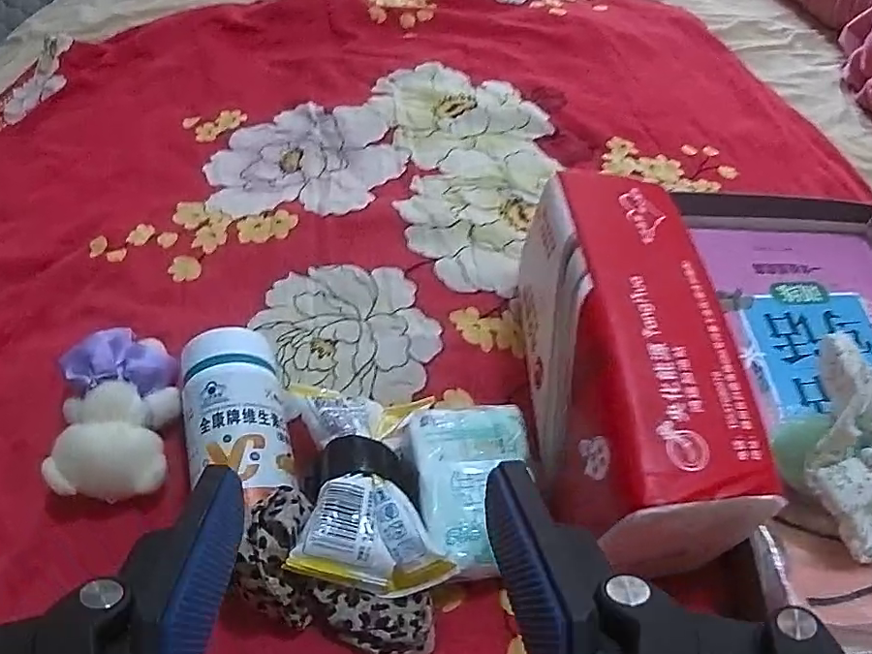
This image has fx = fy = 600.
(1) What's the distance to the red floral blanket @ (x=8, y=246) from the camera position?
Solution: 16.1 inches
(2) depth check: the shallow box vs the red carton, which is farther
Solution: the shallow box
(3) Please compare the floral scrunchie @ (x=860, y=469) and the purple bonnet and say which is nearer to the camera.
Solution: the floral scrunchie
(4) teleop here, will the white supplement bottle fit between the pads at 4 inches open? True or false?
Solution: true
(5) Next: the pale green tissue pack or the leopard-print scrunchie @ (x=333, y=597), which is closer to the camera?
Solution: the leopard-print scrunchie
